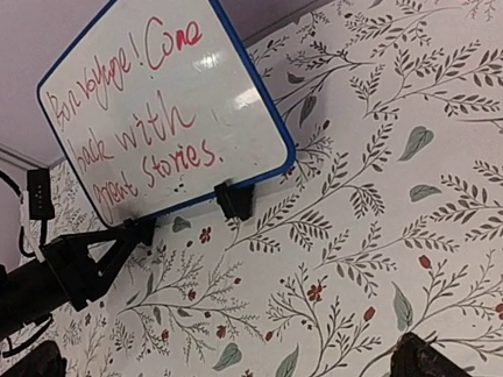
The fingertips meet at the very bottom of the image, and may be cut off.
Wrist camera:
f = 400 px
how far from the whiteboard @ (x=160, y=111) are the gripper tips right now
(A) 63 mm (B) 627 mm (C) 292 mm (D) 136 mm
(C) 292 mm
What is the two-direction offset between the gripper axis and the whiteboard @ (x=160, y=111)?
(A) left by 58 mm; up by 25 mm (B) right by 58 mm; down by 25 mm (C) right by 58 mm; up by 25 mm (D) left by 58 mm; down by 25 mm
(D) left by 58 mm; down by 25 mm
